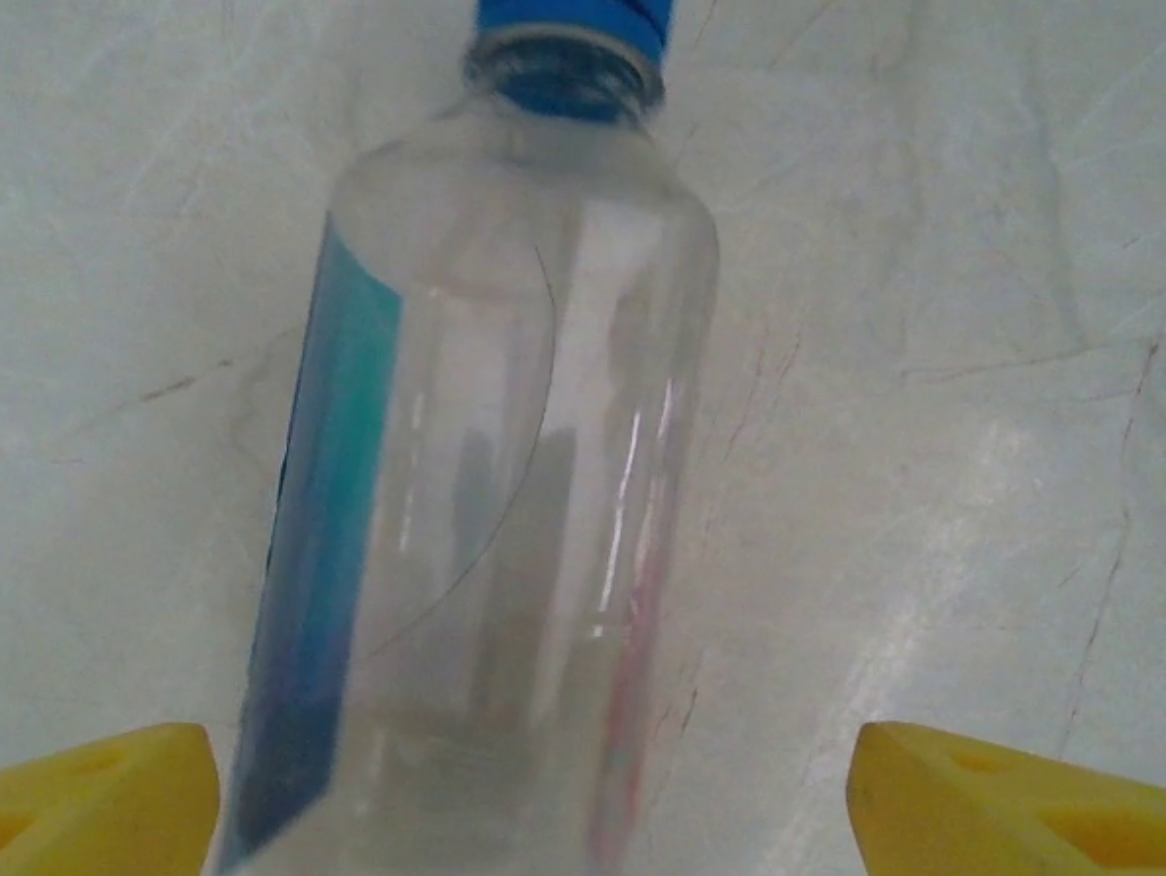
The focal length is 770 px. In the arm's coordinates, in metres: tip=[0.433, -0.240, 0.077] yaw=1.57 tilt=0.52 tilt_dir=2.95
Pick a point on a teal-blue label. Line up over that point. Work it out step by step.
Teal-blue label: at (332, 511)
Spot straight below the gripper: (501, 674)
Gap right in the image ≈ -0.024 m
Gap up in the image ≈ 0.030 m
Image right, in the arm's axes = (cos(yaw), sin(yaw)) = (cos(1.57), sin(1.57)) = (0.001, 1.000)
Image up, in the arm's axes = (-sin(yaw), cos(yaw)) = (-1.000, 0.001)
Move = gap right × image right + gap up × image up = -0.024 × (0.001, 1.000) + 0.030 × (-1.000, 0.001) = (-0.030, -0.024) m
Target = tip + move = (0.433, -0.240) + (-0.030, -0.024) = (0.403, -0.264) m
Length of the move = √((-0.030)² + (-0.024)²) = 0.038 m
Lined up before moving (within 0.02 m)? 0.038 ≥ 0.02, so no
